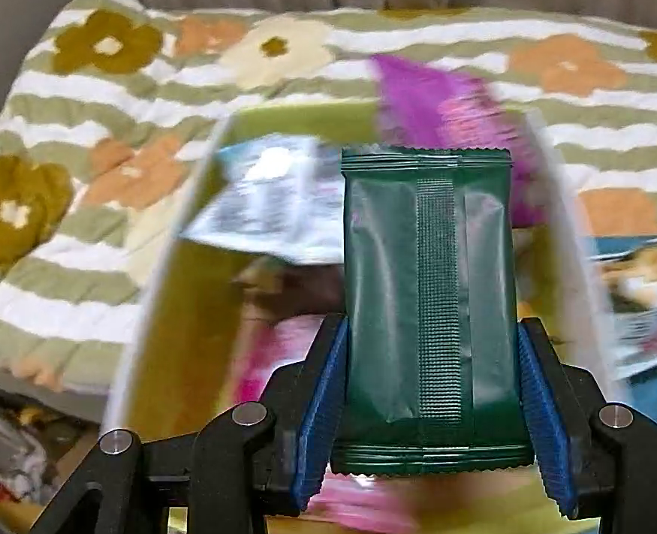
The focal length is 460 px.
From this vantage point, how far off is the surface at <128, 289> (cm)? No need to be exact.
Around 70 centimeters.
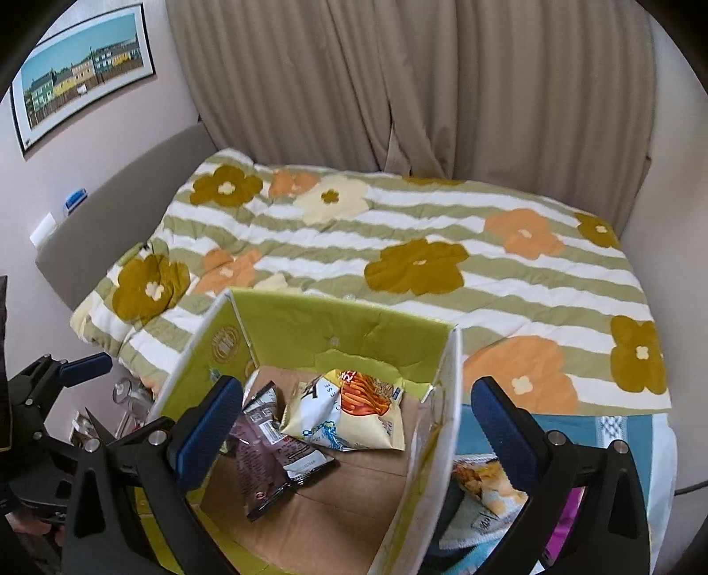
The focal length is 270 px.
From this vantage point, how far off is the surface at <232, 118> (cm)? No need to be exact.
Around 104 centimeters.
